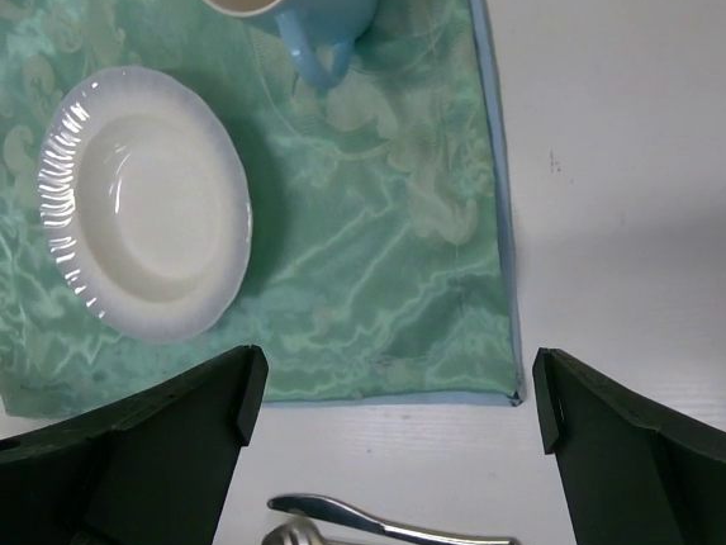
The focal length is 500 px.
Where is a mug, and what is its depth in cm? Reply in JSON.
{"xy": [308, 19], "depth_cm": 26.2}
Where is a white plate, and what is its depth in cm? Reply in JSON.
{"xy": [145, 203], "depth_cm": 40.9}
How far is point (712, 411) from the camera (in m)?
0.309
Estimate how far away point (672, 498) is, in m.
0.074
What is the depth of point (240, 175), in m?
0.345
